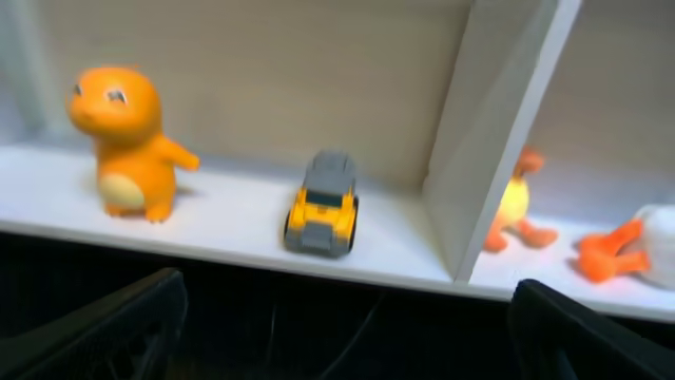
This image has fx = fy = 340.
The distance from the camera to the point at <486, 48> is 299 millimetres.
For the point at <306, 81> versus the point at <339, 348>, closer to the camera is the point at <339, 348>.
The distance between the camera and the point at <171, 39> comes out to 406 millimetres.
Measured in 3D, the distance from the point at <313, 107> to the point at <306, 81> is 32 millimetres.
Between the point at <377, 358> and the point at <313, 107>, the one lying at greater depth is the point at <313, 107>.
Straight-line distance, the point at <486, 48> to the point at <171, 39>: 350 millimetres.
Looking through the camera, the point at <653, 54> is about 348 millimetres away.
